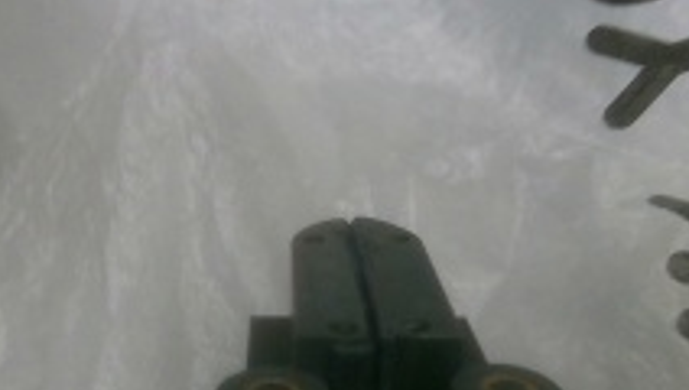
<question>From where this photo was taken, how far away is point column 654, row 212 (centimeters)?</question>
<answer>around 14.5cm</answer>
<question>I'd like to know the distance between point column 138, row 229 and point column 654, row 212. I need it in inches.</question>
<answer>around 4.0in</answer>
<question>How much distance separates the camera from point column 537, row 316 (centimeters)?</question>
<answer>around 13.5cm</answer>
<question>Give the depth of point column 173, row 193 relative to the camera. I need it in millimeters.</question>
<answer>around 137mm</answer>
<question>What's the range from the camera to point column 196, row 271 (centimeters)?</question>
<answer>around 13.1cm</answer>
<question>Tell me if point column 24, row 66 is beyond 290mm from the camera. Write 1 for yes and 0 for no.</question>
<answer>0</answer>
